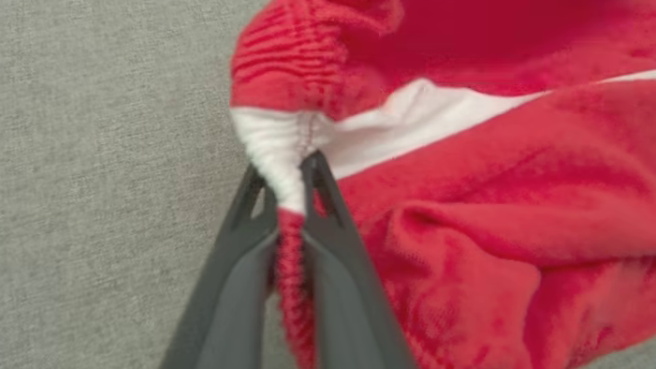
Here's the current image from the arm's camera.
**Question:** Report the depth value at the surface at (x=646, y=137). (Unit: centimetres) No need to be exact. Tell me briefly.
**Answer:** Around 14 centimeters.

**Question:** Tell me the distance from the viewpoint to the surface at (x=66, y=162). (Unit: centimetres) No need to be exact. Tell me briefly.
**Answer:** That's 16 centimeters.

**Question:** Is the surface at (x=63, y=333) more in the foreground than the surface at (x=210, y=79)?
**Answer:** Yes.

